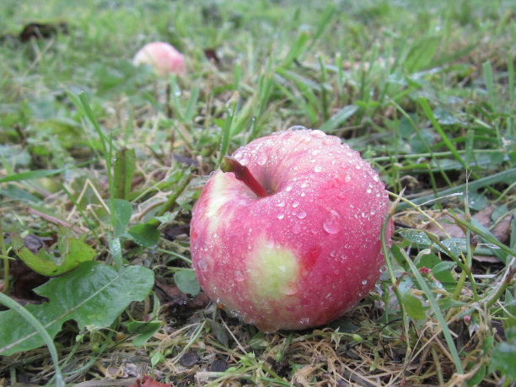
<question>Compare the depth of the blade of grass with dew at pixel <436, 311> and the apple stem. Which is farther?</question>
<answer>the apple stem</answer>
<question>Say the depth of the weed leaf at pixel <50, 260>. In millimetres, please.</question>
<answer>~232mm</answer>
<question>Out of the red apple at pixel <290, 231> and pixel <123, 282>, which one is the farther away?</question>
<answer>pixel <123, 282></answer>
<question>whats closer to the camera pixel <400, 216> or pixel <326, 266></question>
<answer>pixel <326, 266></answer>
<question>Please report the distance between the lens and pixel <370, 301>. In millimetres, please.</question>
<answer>~229mm</answer>
